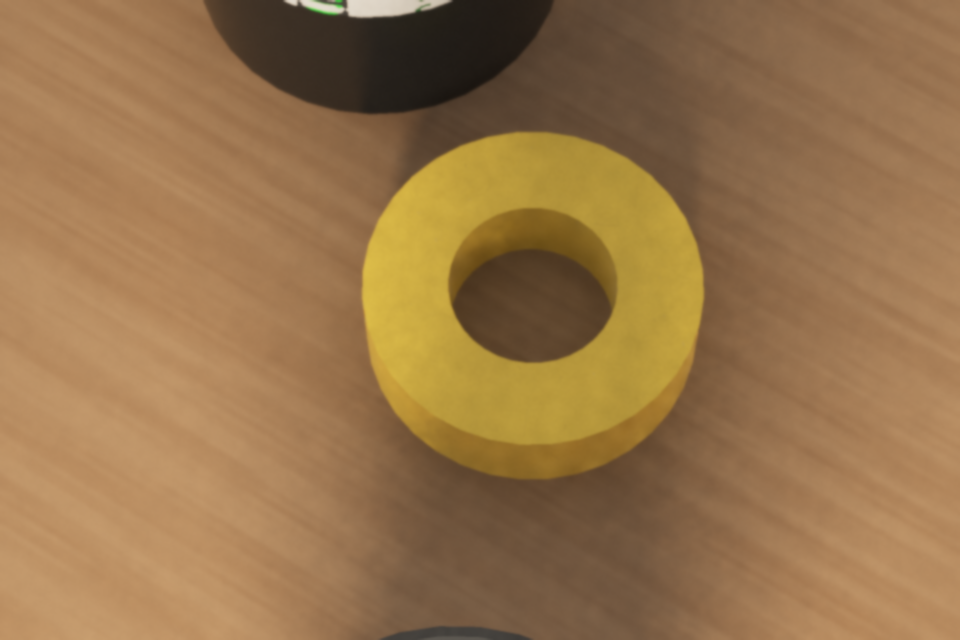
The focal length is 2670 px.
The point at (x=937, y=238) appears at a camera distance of 526 mm.
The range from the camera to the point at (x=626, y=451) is 509 mm.
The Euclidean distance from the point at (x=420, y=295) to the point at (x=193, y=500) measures 58 mm.
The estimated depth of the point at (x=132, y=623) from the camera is 496 mm.
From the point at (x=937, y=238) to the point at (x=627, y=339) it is 72 mm.
